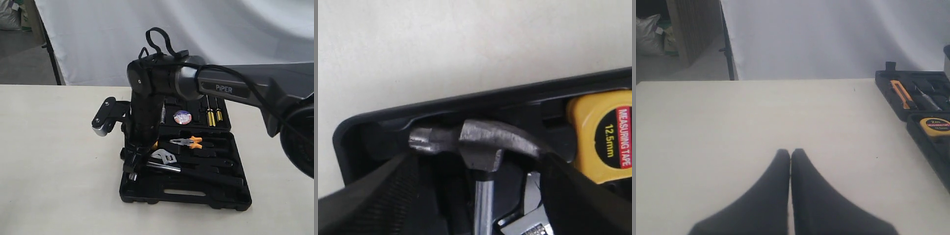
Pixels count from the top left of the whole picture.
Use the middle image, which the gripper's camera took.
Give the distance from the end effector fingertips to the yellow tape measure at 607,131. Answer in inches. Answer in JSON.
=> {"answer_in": 3.6}
